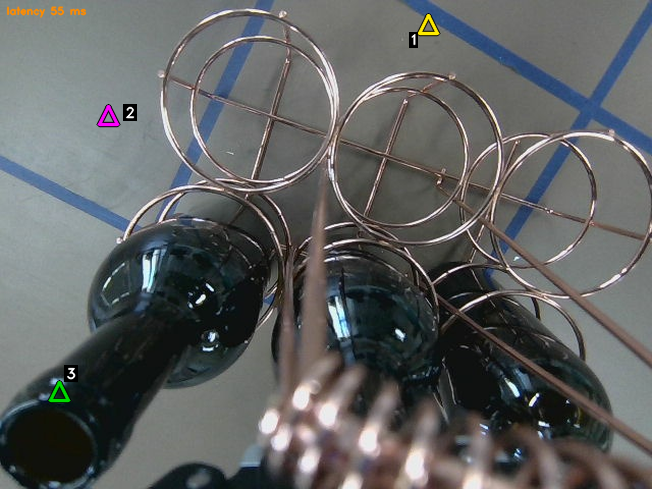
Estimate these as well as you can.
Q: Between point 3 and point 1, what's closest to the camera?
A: point 3
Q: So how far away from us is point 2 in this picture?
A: 33.8 cm
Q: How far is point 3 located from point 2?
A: 27.6 cm
